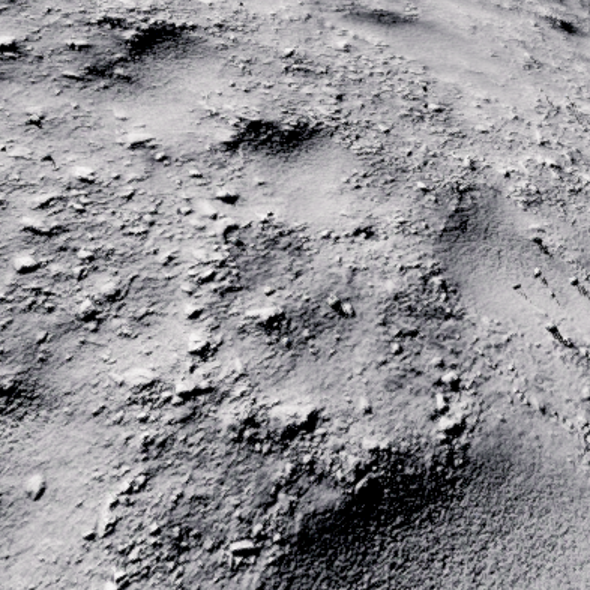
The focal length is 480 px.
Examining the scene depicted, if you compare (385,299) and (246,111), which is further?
(246,111)

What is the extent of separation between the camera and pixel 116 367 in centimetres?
161

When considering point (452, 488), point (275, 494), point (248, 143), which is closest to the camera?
point (275, 494)

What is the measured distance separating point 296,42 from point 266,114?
3.25ft

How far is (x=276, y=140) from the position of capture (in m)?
2.65

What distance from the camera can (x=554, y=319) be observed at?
2.48 metres

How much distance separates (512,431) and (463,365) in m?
0.30

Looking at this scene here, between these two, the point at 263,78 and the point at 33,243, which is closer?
the point at 33,243

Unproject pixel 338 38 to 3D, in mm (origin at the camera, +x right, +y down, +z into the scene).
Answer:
(322, -1977, 3654)

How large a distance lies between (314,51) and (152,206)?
2.01 metres

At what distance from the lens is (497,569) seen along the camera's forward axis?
64.8 inches

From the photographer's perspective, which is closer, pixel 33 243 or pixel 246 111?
pixel 33 243

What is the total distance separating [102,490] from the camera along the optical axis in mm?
1388

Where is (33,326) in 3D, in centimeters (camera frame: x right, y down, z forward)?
(-91, 11, 160)

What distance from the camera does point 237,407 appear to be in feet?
5.49

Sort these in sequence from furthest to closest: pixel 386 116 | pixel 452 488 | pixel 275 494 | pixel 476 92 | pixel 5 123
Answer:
pixel 476 92
pixel 386 116
pixel 5 123
pixel 452 488
pixel 275 494

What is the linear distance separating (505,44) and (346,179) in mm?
3412

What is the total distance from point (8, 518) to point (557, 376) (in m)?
2.18

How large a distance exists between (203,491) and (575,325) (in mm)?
1997

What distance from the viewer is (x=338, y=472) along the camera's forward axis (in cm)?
166

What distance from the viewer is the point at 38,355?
1.55 metres

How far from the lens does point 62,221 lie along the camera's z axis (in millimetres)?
1883

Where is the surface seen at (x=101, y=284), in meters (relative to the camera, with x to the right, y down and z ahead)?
(-0.75, -0.04, 1.78)
